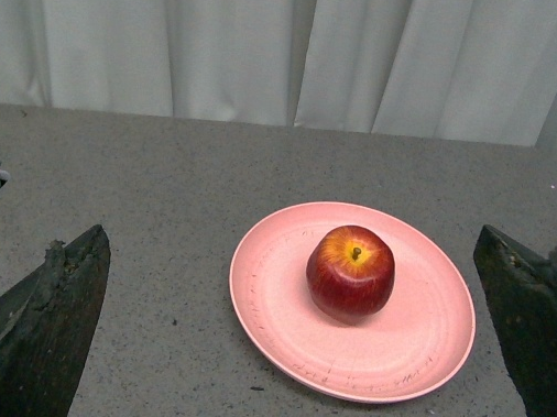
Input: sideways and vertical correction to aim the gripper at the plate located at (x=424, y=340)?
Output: 15.0 centimeters to the right, 27.1 centimeters down.
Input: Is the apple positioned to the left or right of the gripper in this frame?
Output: Right.
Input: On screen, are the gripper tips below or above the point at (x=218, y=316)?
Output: Above.
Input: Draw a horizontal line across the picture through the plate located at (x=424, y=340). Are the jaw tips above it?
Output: Yes.
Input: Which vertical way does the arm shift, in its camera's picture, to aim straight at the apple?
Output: Down.
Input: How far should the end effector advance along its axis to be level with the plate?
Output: Roughly 18.0 centimeters.
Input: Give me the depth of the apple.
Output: Roughly 37.2 centimeters.
